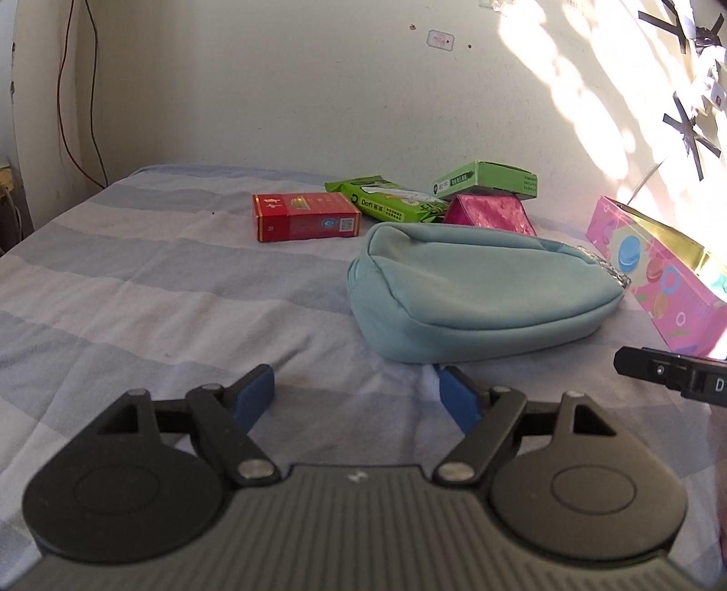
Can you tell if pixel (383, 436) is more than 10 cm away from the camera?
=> yes
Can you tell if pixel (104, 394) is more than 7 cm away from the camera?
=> yes
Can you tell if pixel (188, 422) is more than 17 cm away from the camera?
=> no
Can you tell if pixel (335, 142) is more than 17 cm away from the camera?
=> yes
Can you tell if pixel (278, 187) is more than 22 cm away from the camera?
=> yes
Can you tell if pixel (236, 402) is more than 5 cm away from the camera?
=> yes
